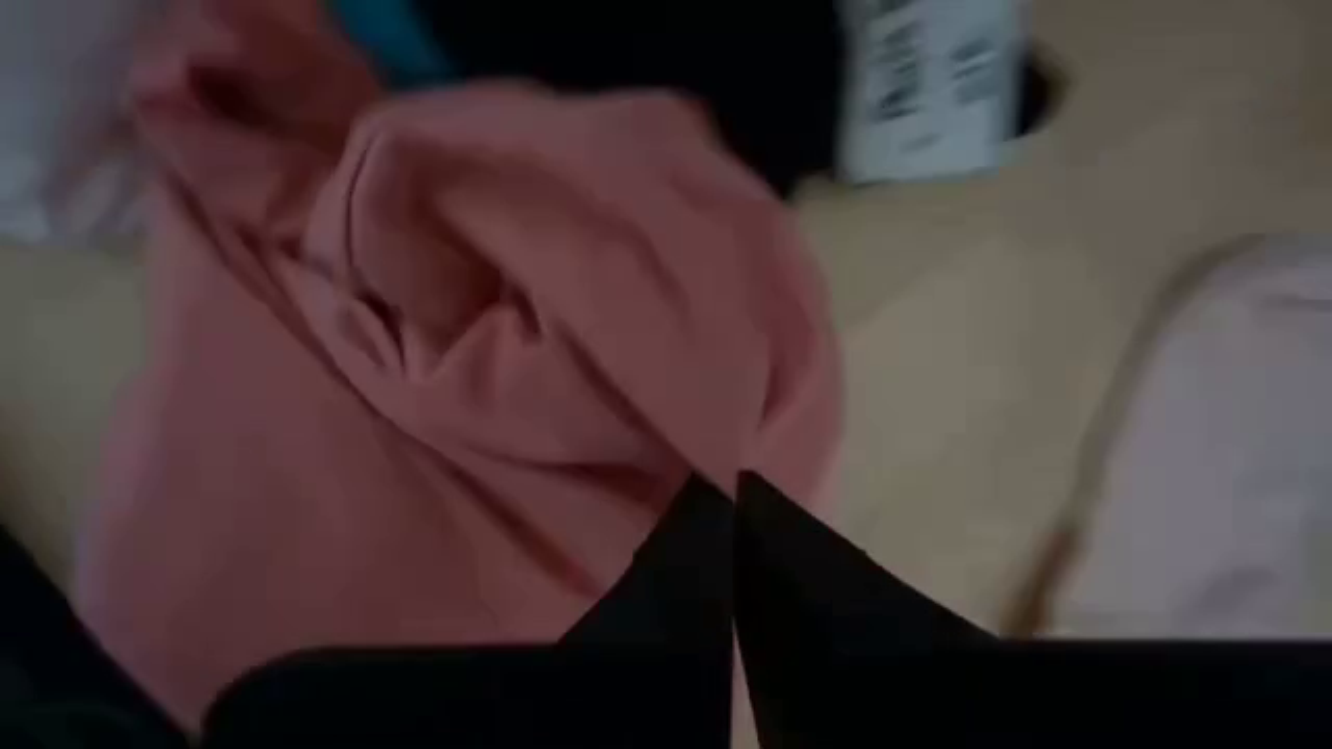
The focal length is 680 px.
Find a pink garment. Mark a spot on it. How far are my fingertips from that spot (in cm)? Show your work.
Where the fingertips would meet: at (734, 500), depth ≈ 11.0 cm
Pink garment: at (492, 325), depth ≈ 15.4 cm
Forward = object depth − fingertip depth = 15.4 − 11.0 = 4.4 cm
Right of the fingertips ≈ -5.1 cm
Down from the fingertips ≈ -3.2 cm
Straight-line distance = √(forward² + right² + down²) = √(4.4² + (-5.1)² + (-3.2)²) = 7.5 cm
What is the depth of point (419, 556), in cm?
16.1
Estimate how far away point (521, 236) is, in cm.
14.9
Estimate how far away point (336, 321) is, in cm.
15.1
